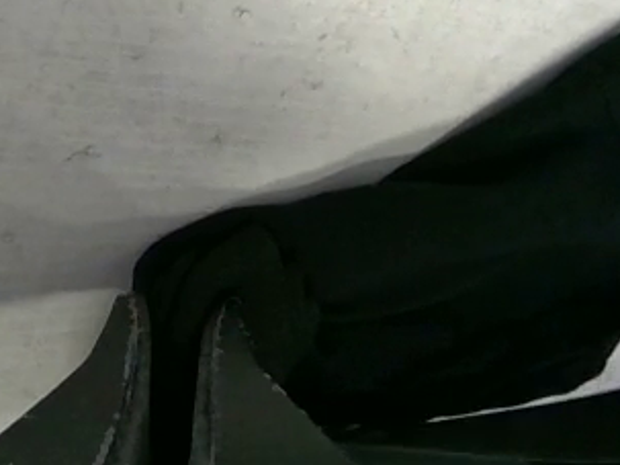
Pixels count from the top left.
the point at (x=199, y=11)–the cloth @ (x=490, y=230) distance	8.9 centimeters.
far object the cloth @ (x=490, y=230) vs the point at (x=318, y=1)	The cloth @ (x=490, y=230).
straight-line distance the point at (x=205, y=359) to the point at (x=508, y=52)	9.4 centimeters.
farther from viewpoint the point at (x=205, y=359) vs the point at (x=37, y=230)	The point at (x=37, y=230).
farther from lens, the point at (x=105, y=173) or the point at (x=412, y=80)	The point at (x=412, y=80).
